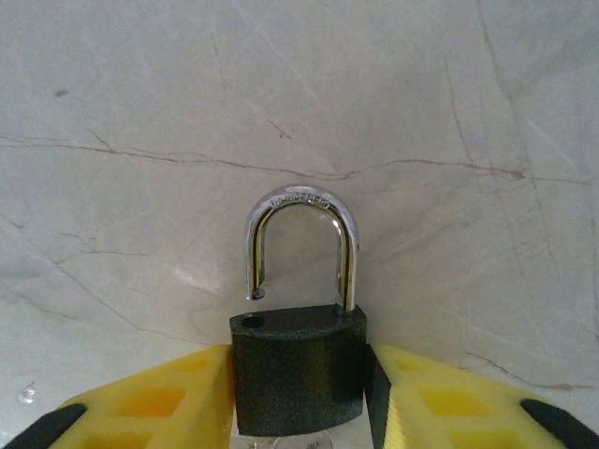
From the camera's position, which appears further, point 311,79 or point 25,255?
point 25,255

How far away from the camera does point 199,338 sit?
0.340 feet

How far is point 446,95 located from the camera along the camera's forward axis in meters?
0.076

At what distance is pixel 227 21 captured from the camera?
8.0cm

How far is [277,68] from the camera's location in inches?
3.19

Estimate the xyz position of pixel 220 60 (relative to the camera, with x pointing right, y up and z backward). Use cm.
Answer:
(-1.7, 3.7, -8.3)

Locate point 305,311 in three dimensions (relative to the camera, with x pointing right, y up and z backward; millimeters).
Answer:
(3, -21, -91)

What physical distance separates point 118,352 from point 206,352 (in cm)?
4.2

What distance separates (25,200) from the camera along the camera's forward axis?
10.2 centimetres

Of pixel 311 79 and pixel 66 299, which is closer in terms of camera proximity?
pixel 311 79

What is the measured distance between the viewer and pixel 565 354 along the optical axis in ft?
0.282

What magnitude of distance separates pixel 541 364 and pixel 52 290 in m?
0.134

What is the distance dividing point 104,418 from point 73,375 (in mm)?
71

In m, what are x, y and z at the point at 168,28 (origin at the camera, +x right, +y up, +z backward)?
(-0.029, 0.045, -0.083)

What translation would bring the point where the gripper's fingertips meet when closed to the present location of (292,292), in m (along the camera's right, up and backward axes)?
(-0.002, 0.018, -0.002)

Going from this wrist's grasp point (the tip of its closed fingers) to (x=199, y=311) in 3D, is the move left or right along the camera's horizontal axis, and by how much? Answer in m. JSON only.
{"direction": "left", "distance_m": 0.028}

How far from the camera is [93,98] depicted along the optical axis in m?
0.091

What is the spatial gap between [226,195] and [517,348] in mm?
80

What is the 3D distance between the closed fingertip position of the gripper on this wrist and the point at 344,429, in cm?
2.8

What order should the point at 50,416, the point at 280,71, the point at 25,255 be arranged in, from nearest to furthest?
1. the point at 50,416
2. the point at 280,71
3. the point at 25,255

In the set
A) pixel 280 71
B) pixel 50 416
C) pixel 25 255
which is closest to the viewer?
pixel 50 416

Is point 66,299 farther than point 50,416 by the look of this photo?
Yes

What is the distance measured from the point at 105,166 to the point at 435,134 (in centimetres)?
8.1

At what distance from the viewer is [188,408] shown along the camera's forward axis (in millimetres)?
63

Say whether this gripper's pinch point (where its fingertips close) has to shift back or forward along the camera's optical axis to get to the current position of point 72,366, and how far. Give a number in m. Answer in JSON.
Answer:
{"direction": "forward", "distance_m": 0.023}

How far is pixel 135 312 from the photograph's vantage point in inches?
4.16

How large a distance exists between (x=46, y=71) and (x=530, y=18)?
10.9 cm
